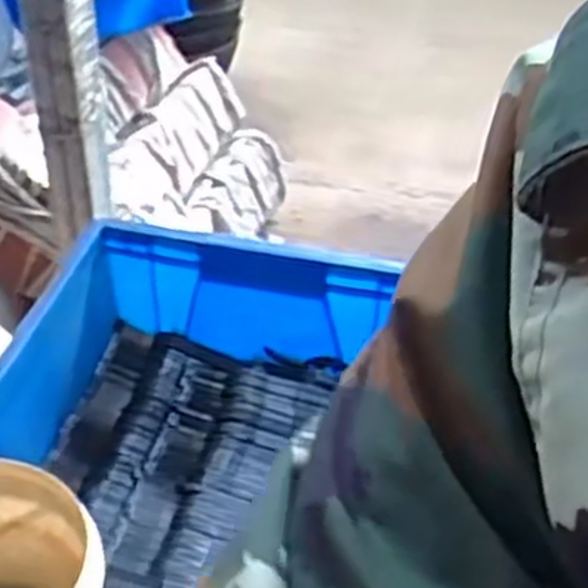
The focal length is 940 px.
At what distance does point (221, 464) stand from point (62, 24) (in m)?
0.824

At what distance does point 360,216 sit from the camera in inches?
102.20

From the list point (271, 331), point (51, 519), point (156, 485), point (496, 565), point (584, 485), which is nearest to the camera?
point (584, 485)

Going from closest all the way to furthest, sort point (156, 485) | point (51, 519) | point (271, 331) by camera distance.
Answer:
1. point (51, 519)
2. point (156, 485)
3. point (271, 331)

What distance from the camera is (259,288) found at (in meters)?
0.904

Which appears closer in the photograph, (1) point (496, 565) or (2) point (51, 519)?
(1) point (496, 565)

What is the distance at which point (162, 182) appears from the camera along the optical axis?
2018 mm

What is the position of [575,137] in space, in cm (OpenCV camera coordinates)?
(4.7, -2.6, 16.2)

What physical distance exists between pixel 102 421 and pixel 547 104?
30.33 inches

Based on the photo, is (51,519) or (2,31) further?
(2,31)

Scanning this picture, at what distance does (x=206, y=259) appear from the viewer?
90.0cm

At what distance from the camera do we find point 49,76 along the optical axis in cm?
142.7

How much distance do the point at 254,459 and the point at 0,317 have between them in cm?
108.6

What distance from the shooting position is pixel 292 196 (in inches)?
107.81

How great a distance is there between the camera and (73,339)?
2.801 feet

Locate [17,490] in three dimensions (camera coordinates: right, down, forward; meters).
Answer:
(-0.188, 0.134, 0.625)

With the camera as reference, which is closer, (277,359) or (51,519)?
(51,519)

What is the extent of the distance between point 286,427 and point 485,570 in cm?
68.5

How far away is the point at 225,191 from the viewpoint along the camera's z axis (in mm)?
2256

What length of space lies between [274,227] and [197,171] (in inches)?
16.26

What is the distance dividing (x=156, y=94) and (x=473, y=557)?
209.3cm

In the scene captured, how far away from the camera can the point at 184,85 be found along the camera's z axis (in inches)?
88.14

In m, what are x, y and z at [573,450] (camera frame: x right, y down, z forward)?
(0.047, 0.026, 0.161)
